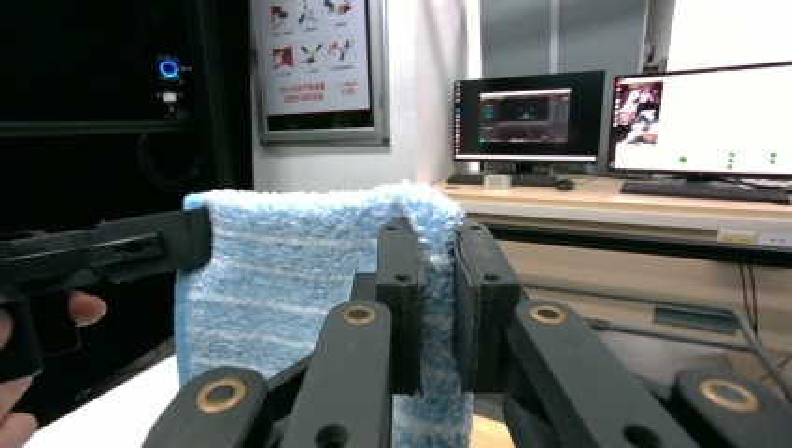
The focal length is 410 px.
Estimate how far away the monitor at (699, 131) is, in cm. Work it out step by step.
True size ≈ 36.7 cm
Opposite edges: (698, 70), (701, 178)
Size in the image = √((701 - 698)² + (178 - 70)²) = 108 px
Depth = focal length · true size / size in the image = 410 · 36.7 / 108 = 139.3 cm
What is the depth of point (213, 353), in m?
0.154
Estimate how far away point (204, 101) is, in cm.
148.7
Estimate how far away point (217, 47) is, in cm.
146.5
